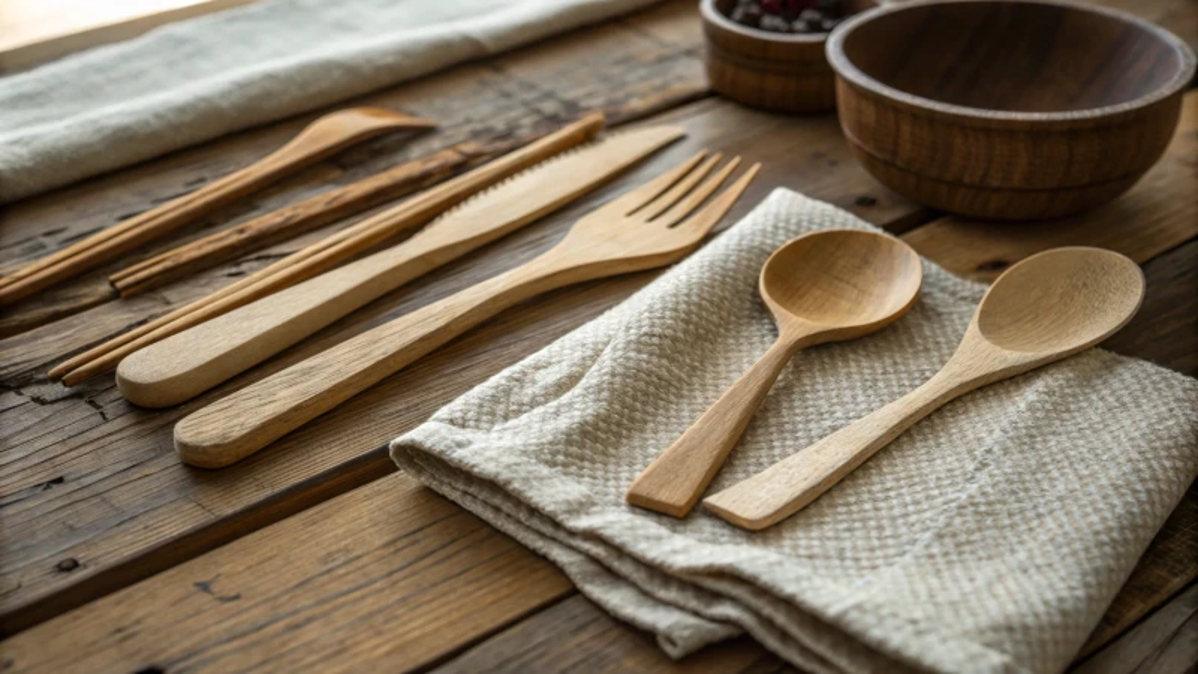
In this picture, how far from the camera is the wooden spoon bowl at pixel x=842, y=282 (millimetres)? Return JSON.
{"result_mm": 466}
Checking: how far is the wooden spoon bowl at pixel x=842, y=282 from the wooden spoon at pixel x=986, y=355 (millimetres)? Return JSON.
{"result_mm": 50}
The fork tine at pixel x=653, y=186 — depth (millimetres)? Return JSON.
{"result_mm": 531}
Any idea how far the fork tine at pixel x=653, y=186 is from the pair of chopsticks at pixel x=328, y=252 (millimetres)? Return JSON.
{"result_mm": 106}
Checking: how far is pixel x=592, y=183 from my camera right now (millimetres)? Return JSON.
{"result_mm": 543}
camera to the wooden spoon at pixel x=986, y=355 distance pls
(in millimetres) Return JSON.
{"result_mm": 435}
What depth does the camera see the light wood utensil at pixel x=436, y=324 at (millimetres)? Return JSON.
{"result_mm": 462}
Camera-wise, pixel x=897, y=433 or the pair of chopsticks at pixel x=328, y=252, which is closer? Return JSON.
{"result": "pixel x=897, y=433"}
